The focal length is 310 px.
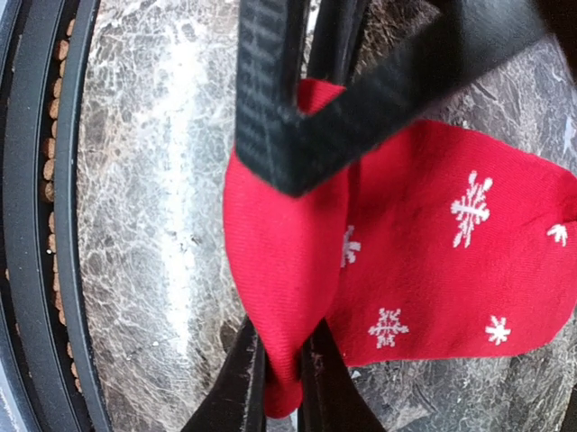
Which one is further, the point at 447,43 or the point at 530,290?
the point at 530,290

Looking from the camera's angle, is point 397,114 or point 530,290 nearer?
point 397,114

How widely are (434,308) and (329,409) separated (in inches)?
2.55

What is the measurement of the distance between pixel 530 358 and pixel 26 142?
237mm

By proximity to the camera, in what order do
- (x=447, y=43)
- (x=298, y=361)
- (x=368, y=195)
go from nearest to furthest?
1. (x=447, y=43)
2. (x=298, y=361)
3. (x=368, y=195)

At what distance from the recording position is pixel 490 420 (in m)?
0.105

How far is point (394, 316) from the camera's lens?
0.301 ft

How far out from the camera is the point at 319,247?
0.070 meters

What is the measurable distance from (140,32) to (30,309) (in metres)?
0.114

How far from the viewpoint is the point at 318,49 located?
2.95 inches

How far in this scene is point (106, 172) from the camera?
0.297 ft

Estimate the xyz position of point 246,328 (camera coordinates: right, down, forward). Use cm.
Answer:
(-0.8, 2.6, 6.7)

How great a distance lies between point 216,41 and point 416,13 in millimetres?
73

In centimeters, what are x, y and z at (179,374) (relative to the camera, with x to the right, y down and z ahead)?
(-3.6, 5.7, 9.7)

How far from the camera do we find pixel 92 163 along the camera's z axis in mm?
90

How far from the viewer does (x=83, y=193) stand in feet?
0.298

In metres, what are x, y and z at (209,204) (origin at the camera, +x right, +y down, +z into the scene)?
(-0.021, -0.004, 0.093)

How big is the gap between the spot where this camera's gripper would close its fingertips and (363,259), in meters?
0.030

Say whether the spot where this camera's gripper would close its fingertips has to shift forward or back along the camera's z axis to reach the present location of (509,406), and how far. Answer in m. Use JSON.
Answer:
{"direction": "forward", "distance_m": 0.024}

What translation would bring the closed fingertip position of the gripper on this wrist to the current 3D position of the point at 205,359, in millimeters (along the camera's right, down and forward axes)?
(-27, 19, 16)

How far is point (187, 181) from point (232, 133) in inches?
0.79

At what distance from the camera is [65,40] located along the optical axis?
91mm

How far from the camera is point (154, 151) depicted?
9.1 cm

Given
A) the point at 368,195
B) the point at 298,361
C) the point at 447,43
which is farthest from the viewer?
the point at 368,195

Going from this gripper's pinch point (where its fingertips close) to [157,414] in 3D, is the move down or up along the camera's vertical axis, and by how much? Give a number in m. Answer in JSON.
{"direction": "down", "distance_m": 0.048}

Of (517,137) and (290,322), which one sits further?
(517,137)

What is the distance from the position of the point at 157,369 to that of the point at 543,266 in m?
0.153
